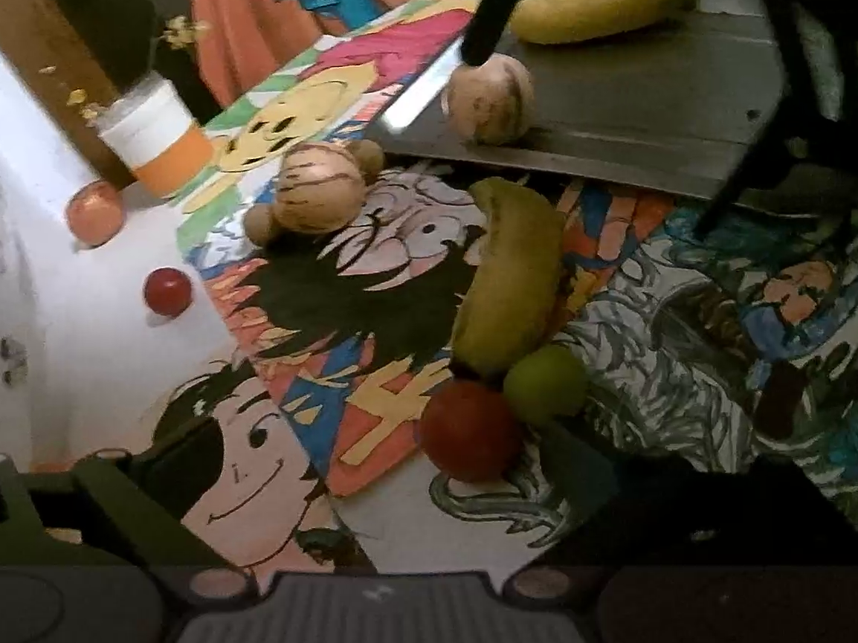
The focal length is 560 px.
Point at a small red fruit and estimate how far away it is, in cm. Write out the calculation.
Location: (167, 292)
Edges: (168, 267), (168, 317)
Span in pixels = 317 - 267 = 50 px
Physical span: about 3.1 cm
Depth = focal length * physical span / span in pixels = 560 * 3.1 / 50 = 34.7 cm
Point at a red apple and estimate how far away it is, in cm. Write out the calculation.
Location: (472, 431)
Edges: (433, 394), (508, 470)
Span in pixels = sqrt((508 - 433)^2 + (470 - 394)^2) = 107 px
Physical span: about 3.2 cm
Depth = focal length * physical span / span in pixels = 560 * 3.2 / 107 = 16.7 cm
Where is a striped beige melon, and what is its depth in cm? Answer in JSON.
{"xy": [491, 100], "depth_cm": 25.9}
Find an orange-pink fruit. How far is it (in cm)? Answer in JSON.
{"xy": [94, 214], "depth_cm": 49.2}
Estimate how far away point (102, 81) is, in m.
0.511
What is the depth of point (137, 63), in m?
0.703
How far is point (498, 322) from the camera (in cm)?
17.2
